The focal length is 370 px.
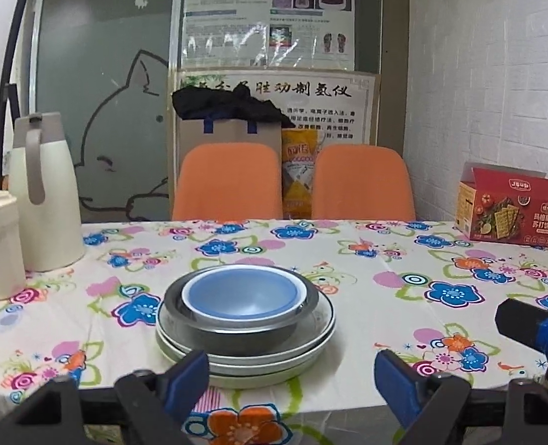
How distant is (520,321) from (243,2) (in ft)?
5.766

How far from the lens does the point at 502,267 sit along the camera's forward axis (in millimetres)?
571

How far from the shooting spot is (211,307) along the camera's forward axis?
35.3 cm

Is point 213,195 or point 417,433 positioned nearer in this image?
point 417,433

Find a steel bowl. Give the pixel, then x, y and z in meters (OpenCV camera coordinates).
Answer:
[236, 334], at (-0.030, 0.087, 0.283)

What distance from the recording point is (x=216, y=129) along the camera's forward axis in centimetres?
147.6

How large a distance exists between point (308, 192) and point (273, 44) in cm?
70.6

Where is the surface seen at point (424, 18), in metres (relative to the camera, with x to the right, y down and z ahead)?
(0.631, -0.918, 1.367)

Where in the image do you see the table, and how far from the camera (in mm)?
(386, 283), 513 mm

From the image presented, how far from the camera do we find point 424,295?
475 millimetres

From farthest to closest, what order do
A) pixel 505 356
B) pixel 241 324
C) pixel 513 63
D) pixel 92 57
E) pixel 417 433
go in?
pixel 92 57 → pixel 513 63 → pixel 505 356 → pixel 241 324 → pixel 417 433

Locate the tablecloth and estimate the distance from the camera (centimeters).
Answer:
(436,253), 63.6 centimeters

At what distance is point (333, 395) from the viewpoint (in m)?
0.290

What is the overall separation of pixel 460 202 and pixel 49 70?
1.936 m

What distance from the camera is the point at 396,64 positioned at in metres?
1.591

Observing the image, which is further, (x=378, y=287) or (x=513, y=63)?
(x=513, y=63)

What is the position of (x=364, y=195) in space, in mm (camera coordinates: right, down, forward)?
(313, -98, 1274)

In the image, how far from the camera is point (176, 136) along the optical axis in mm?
1620

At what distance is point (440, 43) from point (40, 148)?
1.391 meters

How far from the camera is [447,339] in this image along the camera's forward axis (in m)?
0.367
